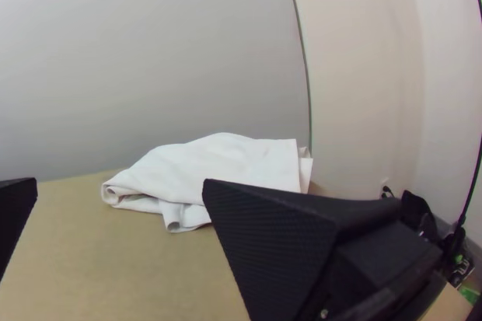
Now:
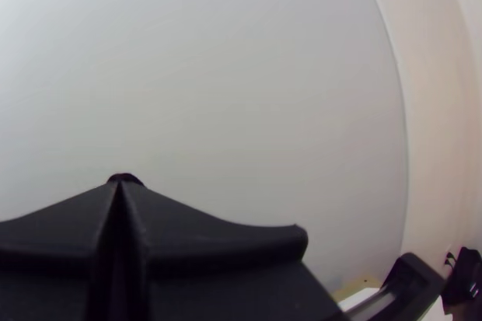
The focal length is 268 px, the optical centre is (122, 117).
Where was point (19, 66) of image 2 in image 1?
out of view
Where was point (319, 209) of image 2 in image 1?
[198, 78]
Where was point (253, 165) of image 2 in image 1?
[129, 34]
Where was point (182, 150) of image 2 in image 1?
[74, 22]
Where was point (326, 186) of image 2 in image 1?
[203, 59]
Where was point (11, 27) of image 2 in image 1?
out of view
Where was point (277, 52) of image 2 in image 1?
out of view
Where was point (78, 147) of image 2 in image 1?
[5, 26]
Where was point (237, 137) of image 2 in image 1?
[116, 13]
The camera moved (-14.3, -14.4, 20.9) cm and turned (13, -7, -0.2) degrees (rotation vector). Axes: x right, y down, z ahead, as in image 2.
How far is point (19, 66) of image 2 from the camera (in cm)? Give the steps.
Same point in image 1: out of view, so can't triangulate
Depth by eye ≈ 50.7 cm
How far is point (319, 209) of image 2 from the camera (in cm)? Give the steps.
Same point in image 1: (198, 78)
Lens distortion: too large to triangulate
Depth by eye ≈ 42.3 cm
